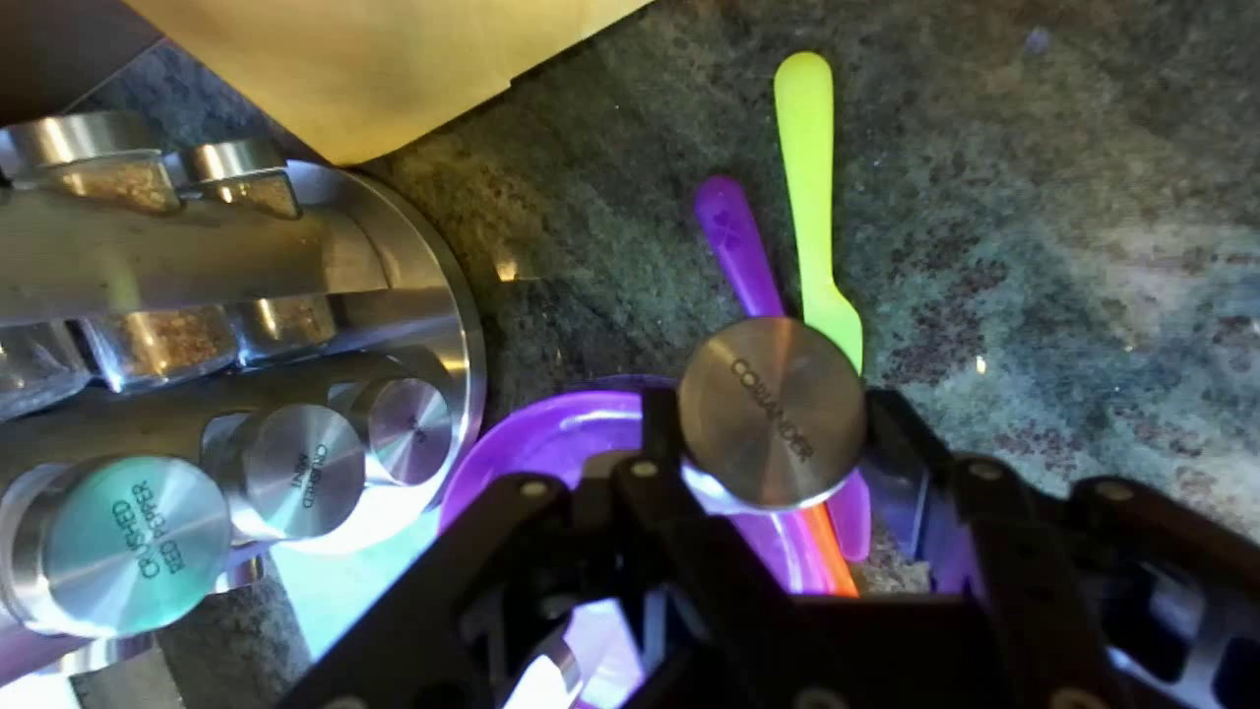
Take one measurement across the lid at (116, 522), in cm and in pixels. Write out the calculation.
Real span ≈ 4.2 cm
Edges: (110, 461), (129, 634)
Span in the image = √((129 - 110)² + (634 - 461)²) = 174 px
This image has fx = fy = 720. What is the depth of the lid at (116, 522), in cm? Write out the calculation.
Depth = focal length · real span / span in the image = 720 · 4.2 / 174 = 17.4 cm
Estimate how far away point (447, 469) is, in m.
0.34
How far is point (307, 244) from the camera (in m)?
0.29
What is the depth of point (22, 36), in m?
0.34
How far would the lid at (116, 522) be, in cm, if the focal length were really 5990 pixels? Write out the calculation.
Depth = focal length · real span / span in the image = 5990 · 4.2 / 174 = 144.6 cm
